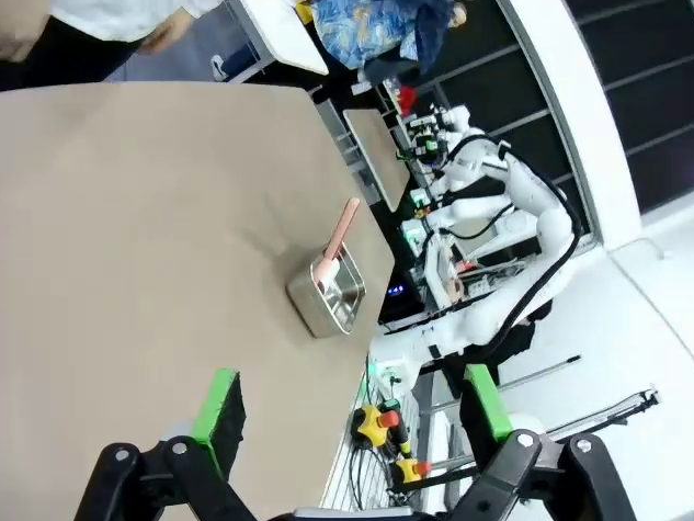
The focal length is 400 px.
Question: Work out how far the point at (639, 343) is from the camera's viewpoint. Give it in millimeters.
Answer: 2480 mm.

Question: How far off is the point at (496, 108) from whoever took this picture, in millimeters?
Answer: 3973 mm.

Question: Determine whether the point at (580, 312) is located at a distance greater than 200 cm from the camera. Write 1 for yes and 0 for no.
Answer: 1

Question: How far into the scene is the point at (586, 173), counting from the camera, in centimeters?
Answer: 367.3 cm.

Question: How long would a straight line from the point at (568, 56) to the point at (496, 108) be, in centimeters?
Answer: 102.6 cm.

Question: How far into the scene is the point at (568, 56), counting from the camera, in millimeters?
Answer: 3253 mm.

